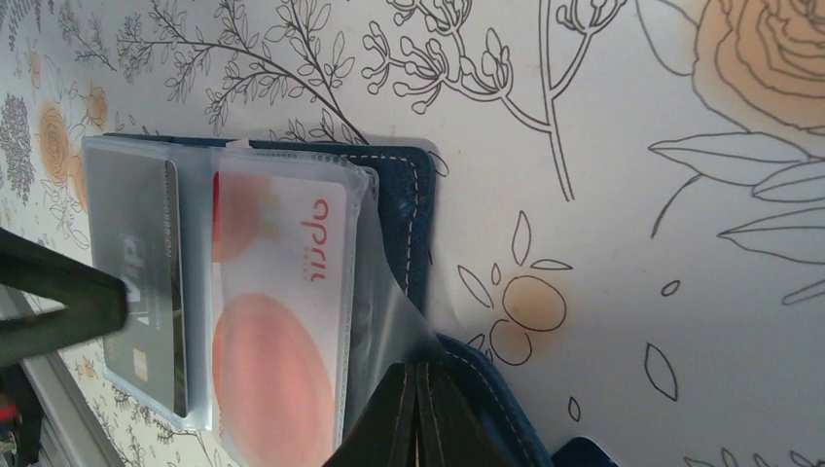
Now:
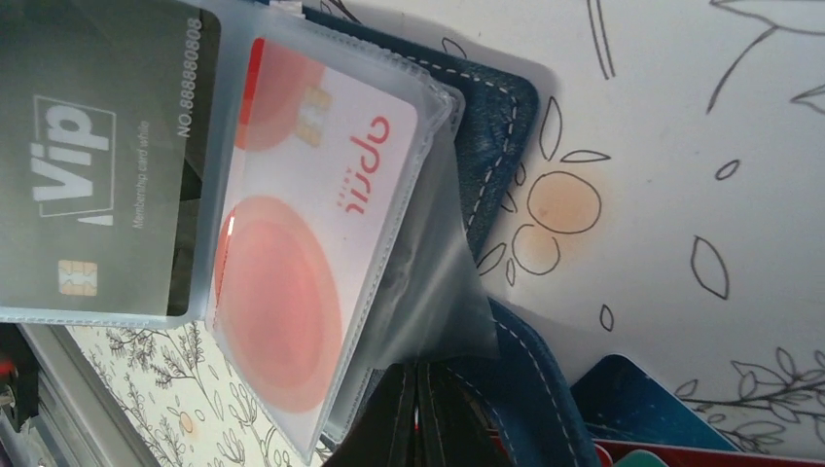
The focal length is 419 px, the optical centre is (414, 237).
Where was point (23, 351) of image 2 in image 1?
[28, 396]
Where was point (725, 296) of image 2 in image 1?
[675, 398]
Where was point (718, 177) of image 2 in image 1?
[663, 293]
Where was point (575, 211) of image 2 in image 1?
[544, 312]
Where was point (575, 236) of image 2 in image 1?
[544, 334]
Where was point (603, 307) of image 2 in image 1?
[571, 399]
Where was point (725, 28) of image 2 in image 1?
[661, 170]
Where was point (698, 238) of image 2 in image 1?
[649, 345]
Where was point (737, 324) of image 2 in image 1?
[687, 424]
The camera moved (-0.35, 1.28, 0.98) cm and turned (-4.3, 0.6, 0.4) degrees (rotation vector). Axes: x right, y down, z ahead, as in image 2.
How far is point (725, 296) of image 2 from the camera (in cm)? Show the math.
In image 1: (675, 398)
Lens distortion: small
With the camera's turn undone = (675, 398) rotated by (4.3, -0.6, -0.4) degrees = (663, 360)
Disparity in y = 360 - 296 = 64 px
Pixels from centre = 360 - 237 = 123 px
Depth = (focal length * move down - pixels from centre * move ahead) / disparity = (419 * 1.28 - 123 * 0.98) / 64 = (536.32 - 120.54) / 64 = 415.78 / 64 = 6.5 cm
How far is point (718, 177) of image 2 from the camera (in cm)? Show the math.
In image 1: (663, 293)
Lens distortion: small
With the camera's turn undone = (663, 293) rotated by (4.3, -0.6, -0.4) degrees = (656, 259)
Disparity in y = 259 - 177 = 82 px
Pixels from centre = 259 - 237 = 22 px
Depth = (focal length * move down - pixels from centre * move ahead) / disparity = (419 * 1.28 - 22 * 0.98) / 82 = (536.32 - 21.56) / 82 = 514.76 / 82 = 6.3 cm
